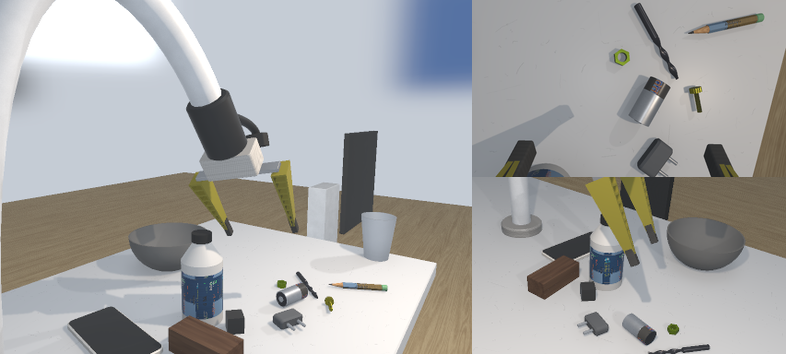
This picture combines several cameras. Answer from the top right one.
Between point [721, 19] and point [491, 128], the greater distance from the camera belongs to point [721, 19].
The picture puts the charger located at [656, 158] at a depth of 9.8 in.
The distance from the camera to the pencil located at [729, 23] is 10.3 in.
